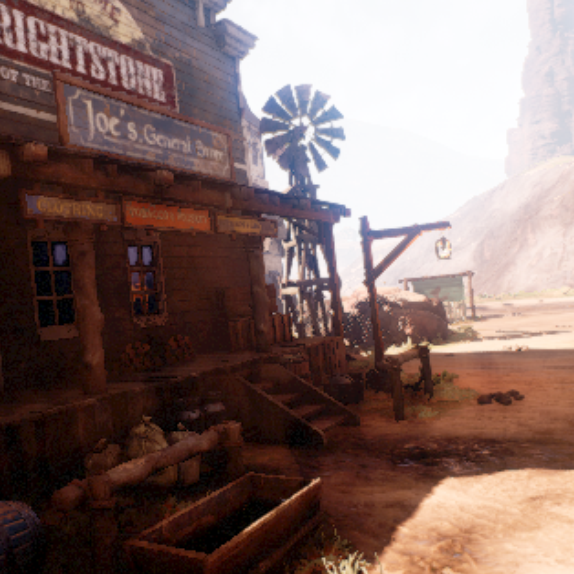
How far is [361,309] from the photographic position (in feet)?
68.6

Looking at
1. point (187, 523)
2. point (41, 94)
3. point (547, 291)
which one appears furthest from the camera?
point (547, 291)

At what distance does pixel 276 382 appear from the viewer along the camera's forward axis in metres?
8.92

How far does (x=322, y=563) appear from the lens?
4.11 m

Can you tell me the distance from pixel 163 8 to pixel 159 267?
525cm

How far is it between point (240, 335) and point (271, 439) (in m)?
3.42

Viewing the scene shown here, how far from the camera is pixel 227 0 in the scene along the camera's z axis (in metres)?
13.2

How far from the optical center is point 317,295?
1951 centimetres

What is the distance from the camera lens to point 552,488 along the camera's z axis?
554 centimetres

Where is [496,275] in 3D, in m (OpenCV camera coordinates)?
(18.96, -1.02, 57.49)

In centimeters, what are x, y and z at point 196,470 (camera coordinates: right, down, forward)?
(-105, 207, 643)

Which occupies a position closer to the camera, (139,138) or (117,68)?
(139,138)

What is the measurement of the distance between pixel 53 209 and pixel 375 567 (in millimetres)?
4673

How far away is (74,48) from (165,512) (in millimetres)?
7590

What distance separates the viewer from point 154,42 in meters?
11.1

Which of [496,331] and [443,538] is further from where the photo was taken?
[496,331]

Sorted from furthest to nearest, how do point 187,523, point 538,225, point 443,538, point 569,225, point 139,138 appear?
1. point 538,225
2. point 569,225
3. point 139,138
4. point 443,538
5. point 187,523

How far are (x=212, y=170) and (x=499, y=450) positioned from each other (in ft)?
17.8

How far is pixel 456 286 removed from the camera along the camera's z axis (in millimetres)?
28926

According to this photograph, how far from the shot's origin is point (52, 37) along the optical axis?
29.1 feet

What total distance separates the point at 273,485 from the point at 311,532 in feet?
1.53

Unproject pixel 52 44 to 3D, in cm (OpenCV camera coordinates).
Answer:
(-371, -379, 886)

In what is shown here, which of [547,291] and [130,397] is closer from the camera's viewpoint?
[130,397]
